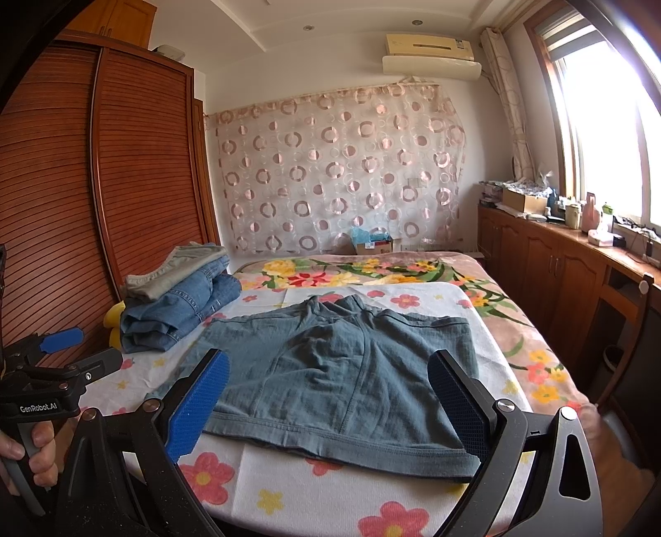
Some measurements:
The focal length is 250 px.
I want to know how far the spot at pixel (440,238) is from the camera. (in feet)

Roughly 6.7ft

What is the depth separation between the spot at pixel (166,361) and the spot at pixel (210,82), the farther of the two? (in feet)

Roughly 4.7ft

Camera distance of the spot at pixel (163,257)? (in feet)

Roughly 3.4ft

